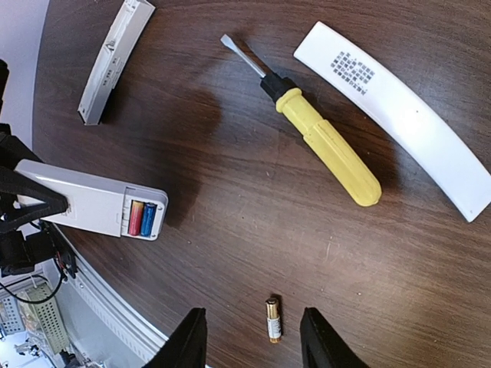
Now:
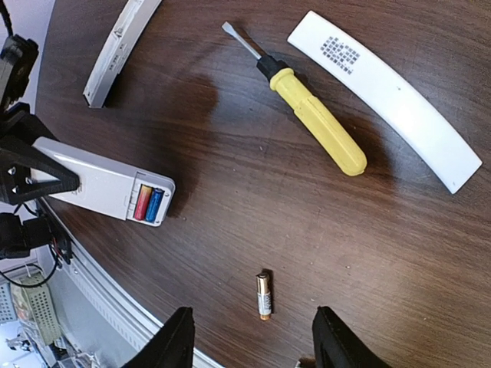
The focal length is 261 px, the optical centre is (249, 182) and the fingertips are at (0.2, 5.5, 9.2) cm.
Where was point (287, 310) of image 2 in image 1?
[297, 333]
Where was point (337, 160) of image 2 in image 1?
[350, 190]
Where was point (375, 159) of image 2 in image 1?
[390, 187]
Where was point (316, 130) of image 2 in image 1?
[328, 158]
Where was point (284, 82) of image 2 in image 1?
[291, 105]
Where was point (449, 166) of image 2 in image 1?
[468, 195]
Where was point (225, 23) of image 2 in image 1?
[223, 35]
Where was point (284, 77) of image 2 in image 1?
[291, 99]
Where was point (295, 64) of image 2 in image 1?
[303, 82]
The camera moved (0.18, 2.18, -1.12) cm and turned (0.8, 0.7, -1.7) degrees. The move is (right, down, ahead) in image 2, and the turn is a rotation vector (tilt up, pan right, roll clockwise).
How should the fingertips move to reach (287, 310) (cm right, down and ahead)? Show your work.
Same point in image 1: (297, 333)
Lens distortion: too large to triangulate
Depth by eye ≈ 20.1 cm
Right of the camera ≈ 3.2 cm
Down from the camera ≈ 10.9 cm
From the fingertips = (right, down, depth) - fingertips = (3.2, 10.9, 20.1) - (0.2, 5.5, 9.2) = (3.0, 5.4, 10.9) cm
Between the fingers? no
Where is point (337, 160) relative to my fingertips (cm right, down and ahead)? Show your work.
Same point in image 1: (350, 190)
Lens distortion: small
Corrected for the turn = (350, 190) rotated by (-0.8, -0.7, 1.7) degrees = (346, 197)
Shift in y = 197 - 160 = 37 px
Pixels from centre = 197 - 182 = 15 px
Depth = (focal length * move down - pixels from centre * move ahead) / shift = (261 * 2.18 - 15 * (-1.12)) / 37 = (568.98 - (-16.8)) / 37 = 585.78 / 37 = 15.8 cm
Right of the camera ≈ 5.6 cm
Down from the camera ≈ -1.4 cm
From the fingertips = (right, down, depth) - fingertips = (5.6, -1.4, 15.8) - (0.2, 5.5, 9.2) = (5.4, -6.9, 6.6) cm
Between the fingers? no
